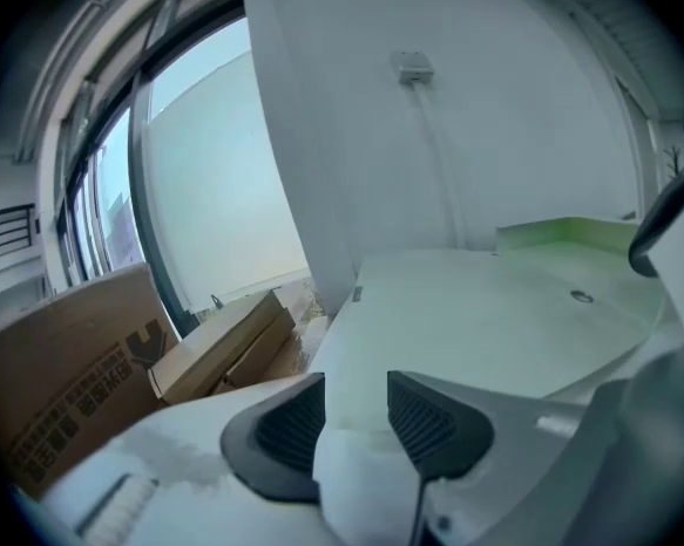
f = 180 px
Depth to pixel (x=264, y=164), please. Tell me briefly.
0.647 m, roughly.
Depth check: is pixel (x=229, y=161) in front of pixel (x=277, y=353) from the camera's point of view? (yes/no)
No
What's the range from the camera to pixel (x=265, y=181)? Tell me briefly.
That's 0.667 m.
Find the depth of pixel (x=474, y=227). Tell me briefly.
About 0.366 m from the camera.
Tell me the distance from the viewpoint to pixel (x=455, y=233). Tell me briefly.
Roughly 0.371 m.
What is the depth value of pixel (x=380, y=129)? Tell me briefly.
Depth: 0.334 m.
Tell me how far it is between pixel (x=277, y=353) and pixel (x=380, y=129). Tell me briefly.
0.520 m or so.
